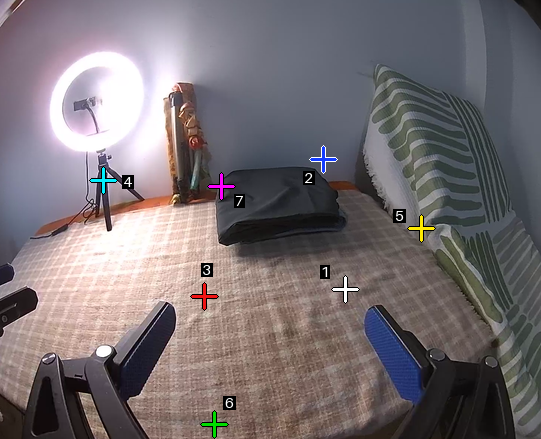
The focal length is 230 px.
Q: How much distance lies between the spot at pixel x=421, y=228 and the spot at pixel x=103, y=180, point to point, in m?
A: 0.809
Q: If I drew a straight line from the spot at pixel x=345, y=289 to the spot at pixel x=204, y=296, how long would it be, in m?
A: 0.219
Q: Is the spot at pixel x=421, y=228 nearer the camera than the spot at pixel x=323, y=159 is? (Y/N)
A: Y
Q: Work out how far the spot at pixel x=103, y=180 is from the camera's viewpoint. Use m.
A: 0.469
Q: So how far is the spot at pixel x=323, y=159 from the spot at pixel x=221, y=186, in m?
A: 0.348
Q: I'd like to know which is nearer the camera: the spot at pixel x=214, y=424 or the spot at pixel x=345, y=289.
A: spot at pixel x=214, y=424
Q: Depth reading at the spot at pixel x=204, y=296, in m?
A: 0.322
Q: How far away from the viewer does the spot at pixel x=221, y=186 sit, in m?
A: 0.518
